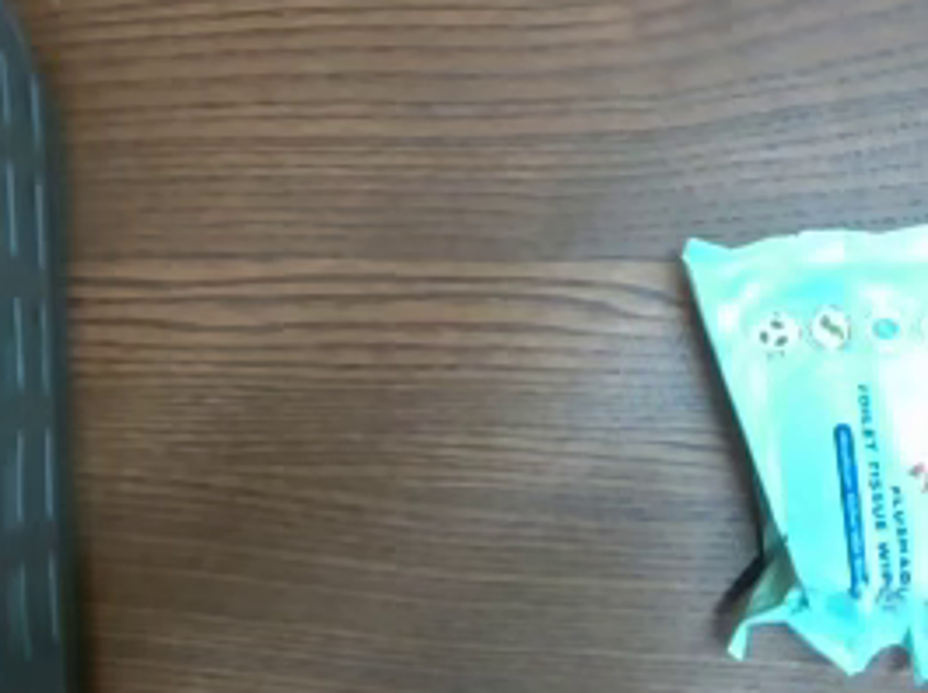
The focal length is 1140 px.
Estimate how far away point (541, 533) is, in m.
0.354
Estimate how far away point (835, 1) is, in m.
0.345
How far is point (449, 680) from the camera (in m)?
0.357
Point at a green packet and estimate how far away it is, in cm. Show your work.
Position in the image: (835, 309)
Edge pixels: (835, 234), (865, 663)
Size in pixels = √((865 - 835)² + (663 - 234)²) = 430 px
Real size ≈ 12.5 cm
Distance from the camera = focal length × real size / size in pixels = 1140 × 12.5 / 430 = 33.1 cm
